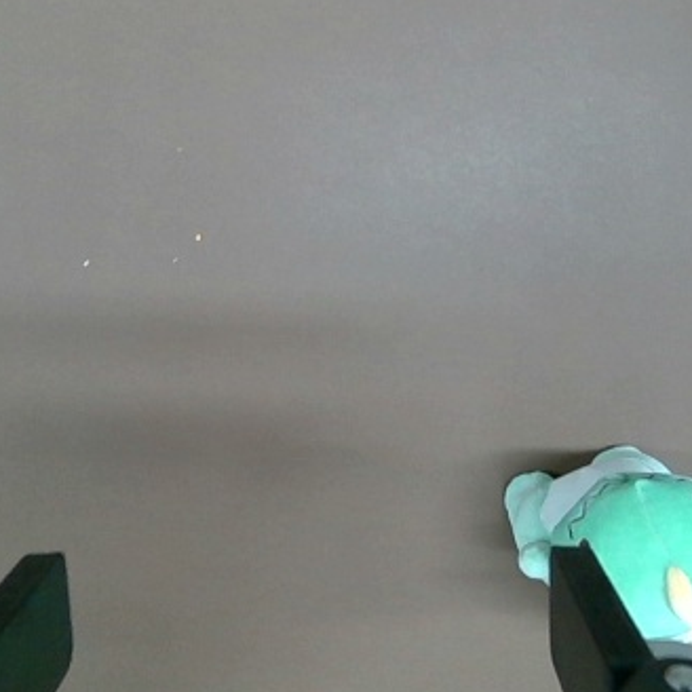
From the fingertips, the distance to the plush toy comes to 12 in.
